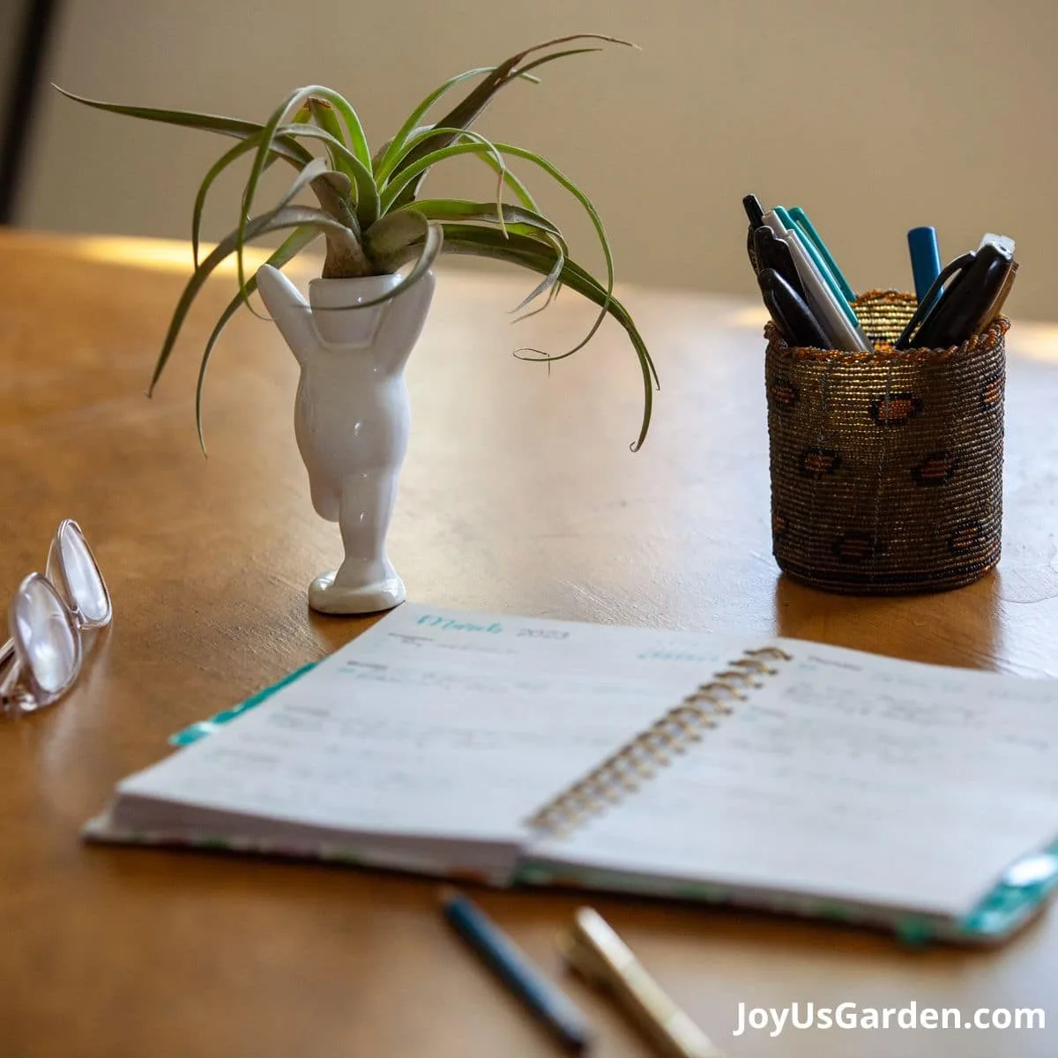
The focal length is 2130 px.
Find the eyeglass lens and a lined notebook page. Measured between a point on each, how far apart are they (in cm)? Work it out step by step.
Eyeglass lens: at (44, 635), depth ≈ 75.8 cm
Lined notebook page: at (435, 726), depth ≈ 69.3 cm
Gap across the image ≈ 14.4 cm
Depth gap = 75.8 - 69.3 = 6.5 cm
Distance = sqrt(gap across the image^2 + depth gap^2) = sqrt(14.4^2 + 6.5^2) = 15.8 cm
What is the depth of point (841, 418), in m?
0.809
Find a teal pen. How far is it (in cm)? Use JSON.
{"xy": [517, 972], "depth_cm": 58.7}
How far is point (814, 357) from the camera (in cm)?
80.8
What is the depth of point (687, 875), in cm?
60.9
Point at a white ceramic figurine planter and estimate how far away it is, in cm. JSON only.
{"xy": [353, 417], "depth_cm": 79.5}
